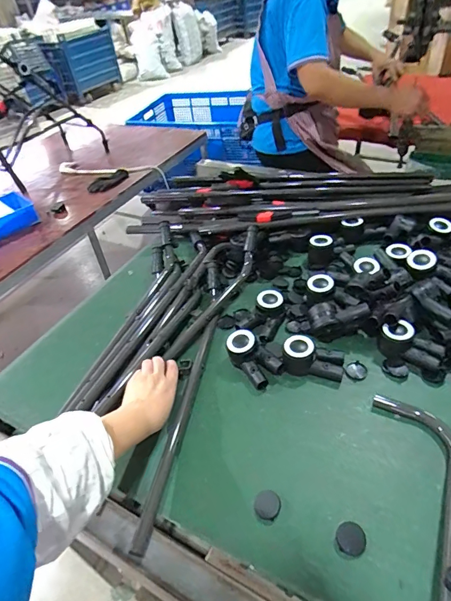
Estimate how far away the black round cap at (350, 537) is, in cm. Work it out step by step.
Endpoints: (350, 521), (350, 557)
True size ~ 4.4 cm
Size in pixels = 557 - 521 = 36 px
Focal length ~ 400 px
Distance = focal length * true size / size in pixels = 400 * 4.4 / 36 = 48.9 cm
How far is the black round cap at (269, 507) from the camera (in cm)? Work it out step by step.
Endpoints: (267, 489), (267, 521)
True size ~ 4.2 cm
Size in pixels = 521 - 489 = 32 px
Distance = focal length * true size / size in pixels = 400 * 4.2 / 32 = 52.5 cm
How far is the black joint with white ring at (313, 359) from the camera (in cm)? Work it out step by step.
Endpoints: (282, 350), (344, 360)
True size ~ 10.7 cm
Size in pixels = sqrt((344 - 282)**2 + (360 - 350)**2) = 63 px
Distance = focal length * true size / size in pixels = 400 * 10.7 / 63 = 67.9 cm
